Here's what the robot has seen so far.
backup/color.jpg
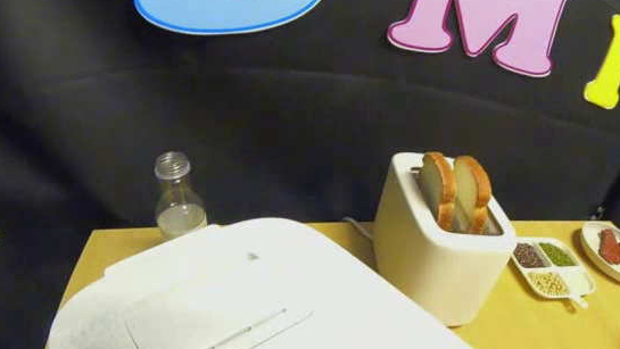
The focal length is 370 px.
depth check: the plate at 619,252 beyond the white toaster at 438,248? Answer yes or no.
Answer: Yes
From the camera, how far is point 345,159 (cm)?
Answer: Depth: 61.3 centimetres.
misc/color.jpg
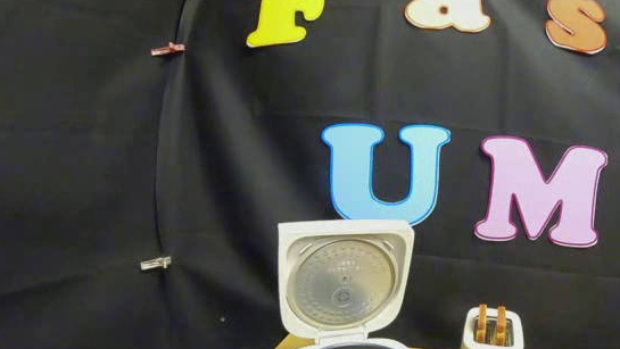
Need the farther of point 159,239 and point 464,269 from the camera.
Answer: Point 159,239 is deeper.
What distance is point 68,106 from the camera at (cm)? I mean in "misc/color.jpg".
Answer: Around 77.2 centimetres.
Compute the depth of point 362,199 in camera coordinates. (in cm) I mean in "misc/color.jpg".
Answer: That's 93.4 centimetres.
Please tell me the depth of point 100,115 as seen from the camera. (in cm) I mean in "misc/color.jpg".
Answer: Approximately 87.0 centimetres.
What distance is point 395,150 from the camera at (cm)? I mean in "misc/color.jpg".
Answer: The camera is 91.8 centimetres from point 395,150.
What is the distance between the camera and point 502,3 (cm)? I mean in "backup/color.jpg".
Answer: Approximately 50.6 centimetres.
